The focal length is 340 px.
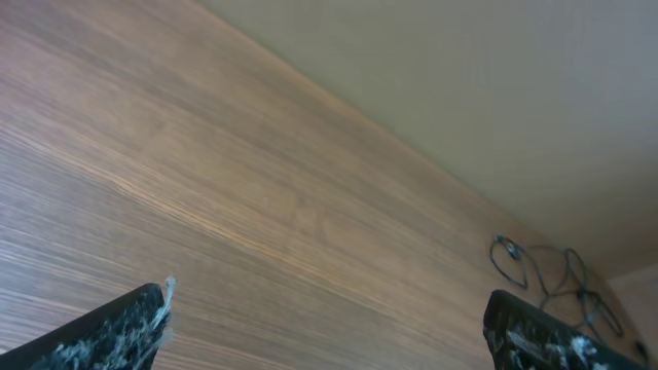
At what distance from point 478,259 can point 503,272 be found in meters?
0.062

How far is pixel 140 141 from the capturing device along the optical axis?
30.9 centimetres

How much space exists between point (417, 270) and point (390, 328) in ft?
0.357

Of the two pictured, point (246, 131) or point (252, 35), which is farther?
point (252, 35)

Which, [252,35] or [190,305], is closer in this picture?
[190,305]

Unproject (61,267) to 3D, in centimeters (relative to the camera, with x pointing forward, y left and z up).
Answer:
(21.7, 17.7, -5.4)

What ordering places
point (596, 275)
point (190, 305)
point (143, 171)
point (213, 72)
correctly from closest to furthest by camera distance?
point (190, 305) < point (143, 171) < point (213, 72) < point (596, 275)

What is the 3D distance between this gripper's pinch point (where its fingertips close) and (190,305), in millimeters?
194

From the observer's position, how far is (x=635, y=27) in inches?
19.63

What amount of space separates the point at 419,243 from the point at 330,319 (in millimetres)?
214

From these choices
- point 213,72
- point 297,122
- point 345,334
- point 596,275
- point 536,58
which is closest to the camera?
point 345,334

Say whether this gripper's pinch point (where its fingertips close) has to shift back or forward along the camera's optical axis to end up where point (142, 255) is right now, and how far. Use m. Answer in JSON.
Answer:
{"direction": "forward", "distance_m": 0.156}

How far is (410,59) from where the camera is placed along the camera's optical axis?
0.560 m

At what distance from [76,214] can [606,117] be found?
30.93 inches

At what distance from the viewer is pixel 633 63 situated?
0.532 m

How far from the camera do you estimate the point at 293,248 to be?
1.114 feet

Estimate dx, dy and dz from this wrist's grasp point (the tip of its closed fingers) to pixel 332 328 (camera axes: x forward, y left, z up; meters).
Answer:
(0.215, -0.004, -0.099)

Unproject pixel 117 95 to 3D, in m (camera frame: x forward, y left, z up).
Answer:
(0.326, 0.209, 0.090)

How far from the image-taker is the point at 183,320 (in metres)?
0.241

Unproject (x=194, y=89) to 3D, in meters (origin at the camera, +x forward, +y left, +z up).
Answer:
(0.397, 0.161, 0.115)

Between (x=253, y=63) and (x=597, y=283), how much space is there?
3.195ft

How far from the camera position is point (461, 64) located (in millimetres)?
558

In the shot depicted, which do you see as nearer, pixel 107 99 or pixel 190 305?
pixel 190 305

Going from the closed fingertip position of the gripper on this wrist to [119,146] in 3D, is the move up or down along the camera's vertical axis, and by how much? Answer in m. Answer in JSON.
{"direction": "up", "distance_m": 0.069}

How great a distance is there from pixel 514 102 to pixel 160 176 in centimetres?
58.3

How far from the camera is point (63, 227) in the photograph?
231 millimetres

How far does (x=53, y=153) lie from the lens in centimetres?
25.7
